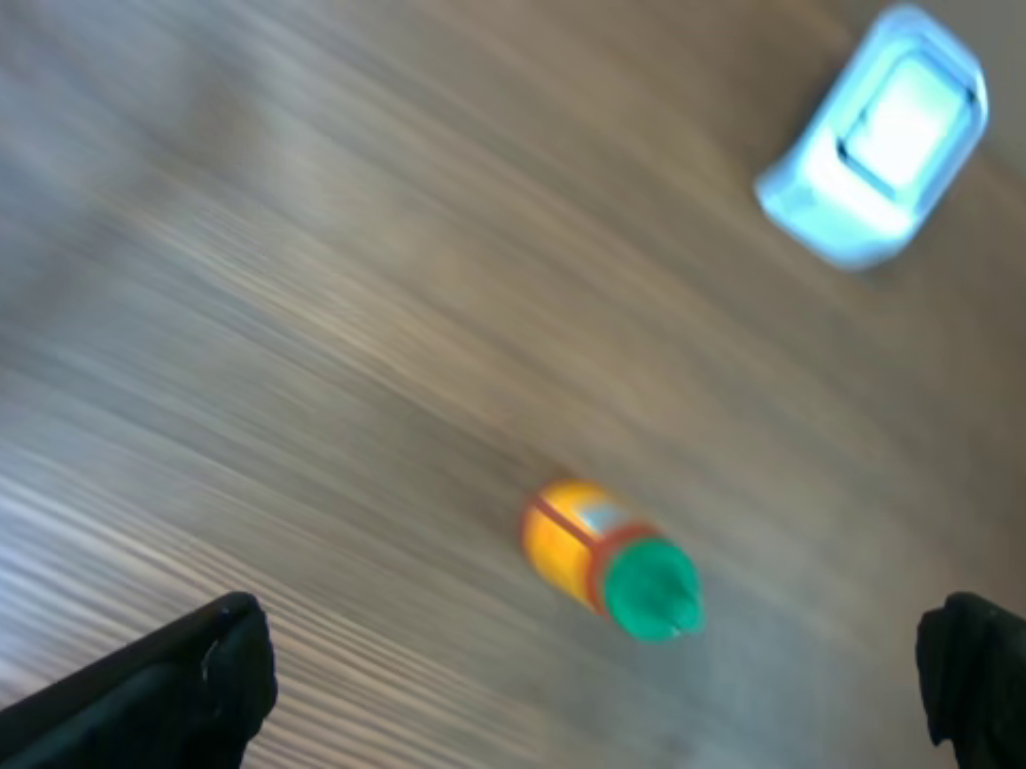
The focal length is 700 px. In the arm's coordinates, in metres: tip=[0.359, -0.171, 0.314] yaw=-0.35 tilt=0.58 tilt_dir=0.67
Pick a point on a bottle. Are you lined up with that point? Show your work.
Bottle: at (601, 554)
Spot straight below the gripper: (417, 458)
Gap right in the image ~ 0.069 m
Gap up in the image ~ -0.033 m
Image right, in the arm's axes = (cos(yaw), sin(yaw)) = (cos(-0.35), sin(-0.35)) = (0.939, -0.343)
Image up, in the arm's axes = (-sin(yaw), cos(yaw)) = (0.343, 0.939)
Move = gap right * image right + gap up * image up = 0.069 * (0.939, -0.343) + (-0.033) * (0.343, 0.939) = (0.053, -0.055) m
Goal = tip + move = (0.359, -0.171) + (0.053, -0.055) = (0.412, -0.226) m
Distance to move = sqrt(0.053**2 + (-0.055)**2) = 0.076 m
Lined up (within 0.02 m)? 0.076 >= 0.02, so no
